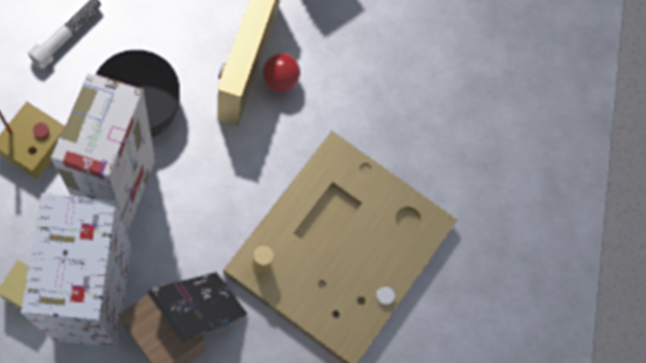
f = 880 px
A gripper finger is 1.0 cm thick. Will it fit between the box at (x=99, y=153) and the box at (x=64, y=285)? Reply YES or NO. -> YES.
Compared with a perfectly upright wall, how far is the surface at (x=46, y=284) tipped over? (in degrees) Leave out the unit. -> 90
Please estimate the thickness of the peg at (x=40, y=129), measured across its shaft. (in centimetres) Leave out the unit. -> 1.7
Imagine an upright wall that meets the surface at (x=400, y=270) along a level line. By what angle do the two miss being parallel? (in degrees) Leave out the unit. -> 90
